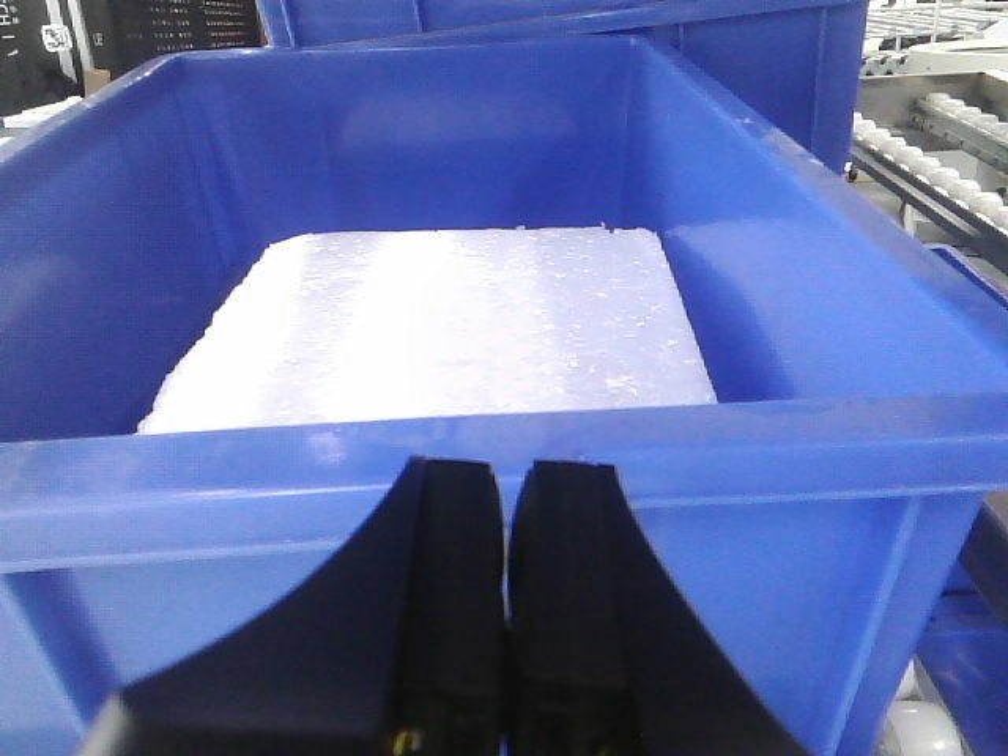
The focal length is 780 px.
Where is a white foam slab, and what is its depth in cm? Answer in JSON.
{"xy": [443, 323], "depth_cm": 39.7}
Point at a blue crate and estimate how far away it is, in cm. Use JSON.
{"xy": [355, 485], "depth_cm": 15.3}
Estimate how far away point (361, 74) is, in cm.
58.1
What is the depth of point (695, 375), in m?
0.352
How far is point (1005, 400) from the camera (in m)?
0.172
